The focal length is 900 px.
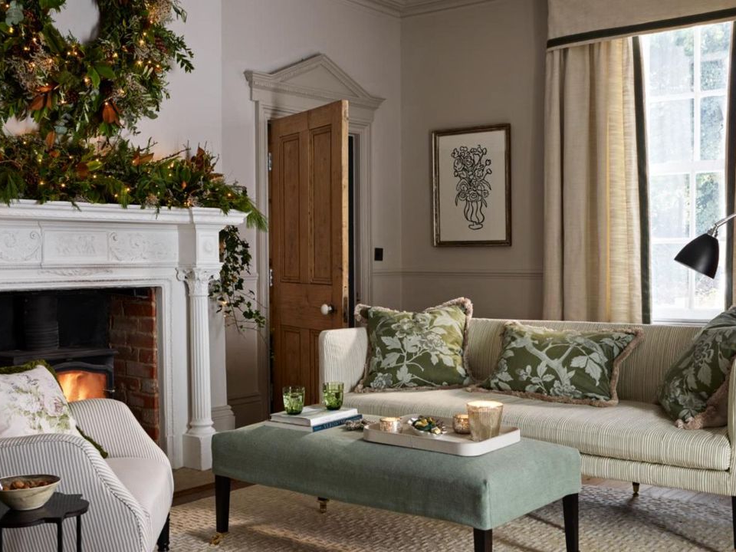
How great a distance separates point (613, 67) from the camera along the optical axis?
221 inches

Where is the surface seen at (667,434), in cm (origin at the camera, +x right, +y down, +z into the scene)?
(111, 59, 335)

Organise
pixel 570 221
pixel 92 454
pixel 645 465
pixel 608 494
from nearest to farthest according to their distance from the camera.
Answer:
pixel 92 454
pixel 645 465
pixel 608 494
pixel 570 221

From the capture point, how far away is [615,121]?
563cm

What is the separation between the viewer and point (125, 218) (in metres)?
4.11

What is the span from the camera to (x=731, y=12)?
5084 millimetres

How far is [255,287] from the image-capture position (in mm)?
5549

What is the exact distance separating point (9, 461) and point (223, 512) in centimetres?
118

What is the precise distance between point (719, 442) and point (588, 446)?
49cm

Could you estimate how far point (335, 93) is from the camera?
20.0ft

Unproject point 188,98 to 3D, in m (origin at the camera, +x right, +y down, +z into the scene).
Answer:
(-0.93, -0.93, 4.73)

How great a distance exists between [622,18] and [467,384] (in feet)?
8.65

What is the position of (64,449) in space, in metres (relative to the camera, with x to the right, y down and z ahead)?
(-0.82, 0.47, 2.46)

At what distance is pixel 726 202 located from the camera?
5271 millimetres

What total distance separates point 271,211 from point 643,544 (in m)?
3.15

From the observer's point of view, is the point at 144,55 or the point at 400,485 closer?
the point at 400,485

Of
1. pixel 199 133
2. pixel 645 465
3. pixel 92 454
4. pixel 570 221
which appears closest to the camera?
pixel 92 454

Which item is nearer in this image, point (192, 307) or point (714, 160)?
point (192, 307)

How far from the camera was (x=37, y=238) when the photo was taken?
3.91m

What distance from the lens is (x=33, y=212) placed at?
3.74 m

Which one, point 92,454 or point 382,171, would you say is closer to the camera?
point 92,454

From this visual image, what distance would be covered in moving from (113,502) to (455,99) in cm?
455

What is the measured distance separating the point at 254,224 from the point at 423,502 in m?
2.31
